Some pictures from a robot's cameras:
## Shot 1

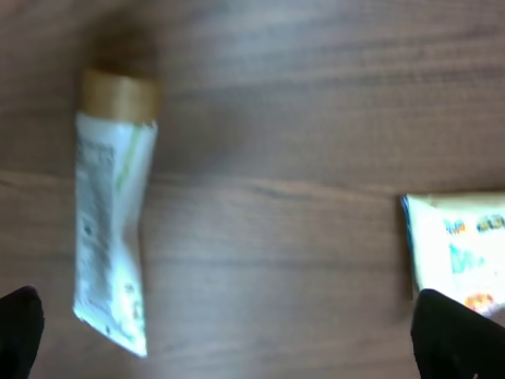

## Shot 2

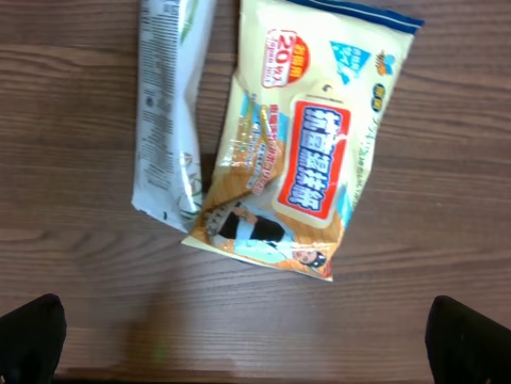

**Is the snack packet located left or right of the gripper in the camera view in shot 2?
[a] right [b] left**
[b] left

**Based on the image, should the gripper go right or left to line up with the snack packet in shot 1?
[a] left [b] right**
[b] right

